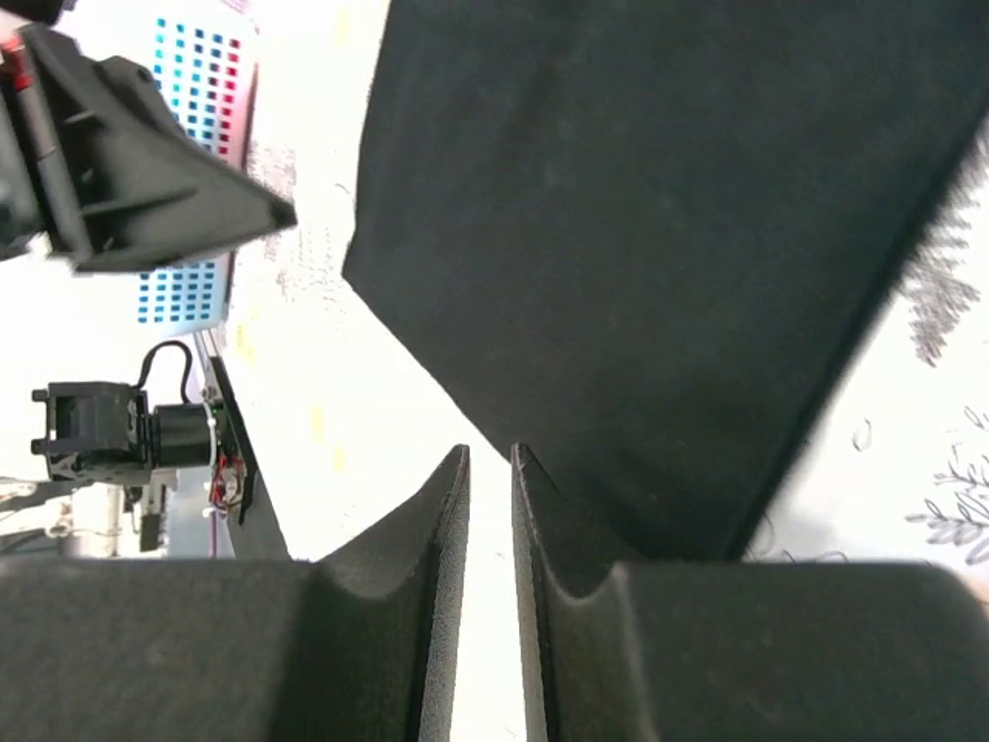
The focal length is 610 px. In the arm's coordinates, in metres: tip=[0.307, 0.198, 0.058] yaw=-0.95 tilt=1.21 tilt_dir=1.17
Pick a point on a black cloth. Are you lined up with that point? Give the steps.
Black cloth: at (643, 212)
Spot straight below the gripper: (609, 449)
Error right in the picture ≈ 0.016 m
Error up in the picture ≈ 0.064 m
Picture right, in the arm's axes = (cos(yaw), sin(yaw)) = (cos(-0.95), sin(-0.95)) = (0.582, -0.813)
Picture up, in the arm's axes = (-sin(yaw), cos(yaw)) = (0.813, 0.582)
Move = error right × picture right + error up × picture up = 0.016 × (0.582, -0.813) + 0.064 × (0.813, 0.582) = (0.061, 0.024) m
Target = tip + move = (0.307, 0.198) + (0.061, 0.024) = (0.368, 0.222) m
Length of the move = √(0.061² + 0.024²) = 0.066 m
Lined up (within 0.02 m)? 0.066 ≥ 0.02, so no
